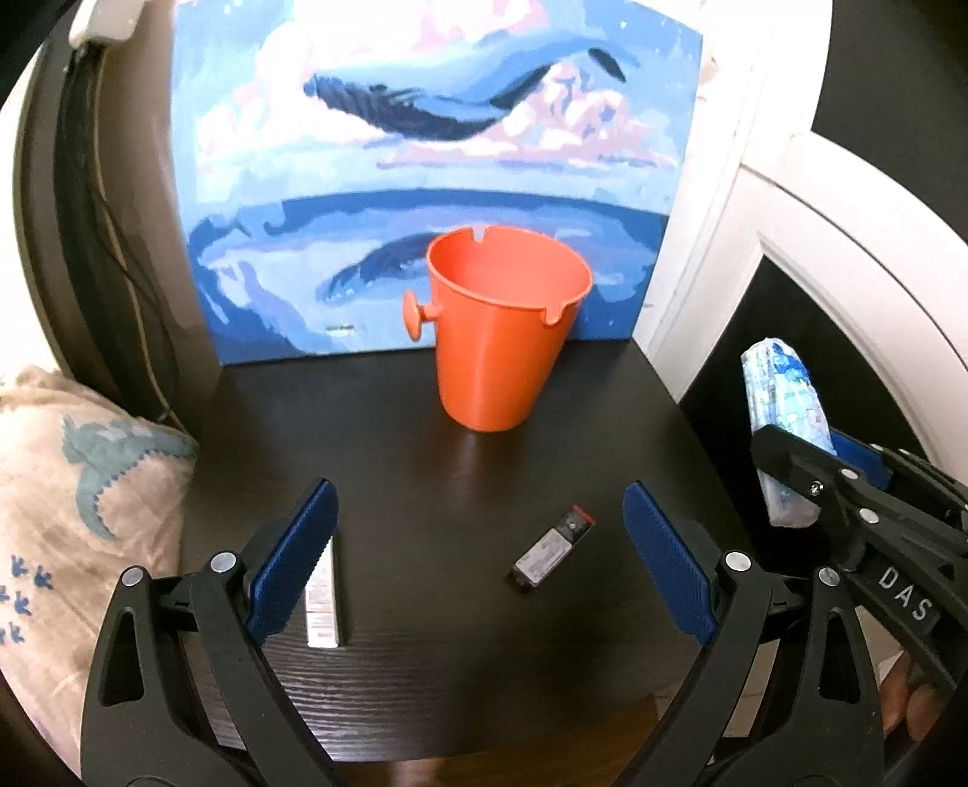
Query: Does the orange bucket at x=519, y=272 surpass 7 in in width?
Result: no
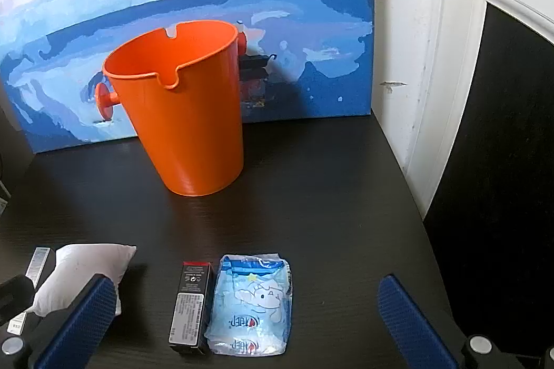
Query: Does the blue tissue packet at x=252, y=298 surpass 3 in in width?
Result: no
